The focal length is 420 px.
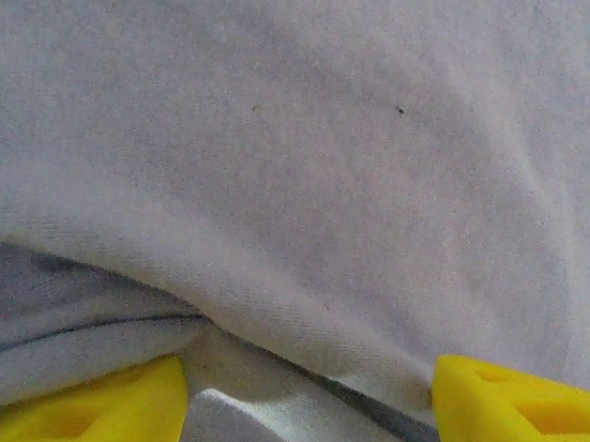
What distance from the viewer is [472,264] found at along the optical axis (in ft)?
0.405

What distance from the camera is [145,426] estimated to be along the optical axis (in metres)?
0.074

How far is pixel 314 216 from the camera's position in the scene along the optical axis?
0.339 feet

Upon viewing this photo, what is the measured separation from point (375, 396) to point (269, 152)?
62 mm

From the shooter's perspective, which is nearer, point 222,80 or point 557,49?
point 222,80

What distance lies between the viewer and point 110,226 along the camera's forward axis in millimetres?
77

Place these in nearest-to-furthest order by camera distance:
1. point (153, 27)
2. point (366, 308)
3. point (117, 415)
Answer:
point (117, 415) < point (153, 27) < point (366, 308)

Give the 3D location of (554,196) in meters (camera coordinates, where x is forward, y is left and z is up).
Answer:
(0.135, -0.085, 0.008)

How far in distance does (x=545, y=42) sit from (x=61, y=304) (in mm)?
151

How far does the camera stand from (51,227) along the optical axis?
7.3 centimetres

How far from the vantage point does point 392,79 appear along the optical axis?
10.9 centimetres

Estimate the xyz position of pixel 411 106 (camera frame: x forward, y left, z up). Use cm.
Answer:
(11.2, -3.1, 3.1)

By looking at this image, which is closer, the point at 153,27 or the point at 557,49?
the point at 153,27

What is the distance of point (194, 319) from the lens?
0.087m

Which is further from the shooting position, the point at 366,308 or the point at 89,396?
the point at 366,308

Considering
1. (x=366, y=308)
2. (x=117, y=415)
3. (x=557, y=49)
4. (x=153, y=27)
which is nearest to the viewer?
(x=117, y=415)

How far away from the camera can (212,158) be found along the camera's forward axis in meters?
0.093

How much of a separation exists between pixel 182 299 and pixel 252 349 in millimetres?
22

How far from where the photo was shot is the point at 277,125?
98mm

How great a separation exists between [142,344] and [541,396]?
0.072 m

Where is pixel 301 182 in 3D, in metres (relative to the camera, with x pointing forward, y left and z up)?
(0.101, -0.002, 0.009)

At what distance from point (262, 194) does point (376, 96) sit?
0.130 ft
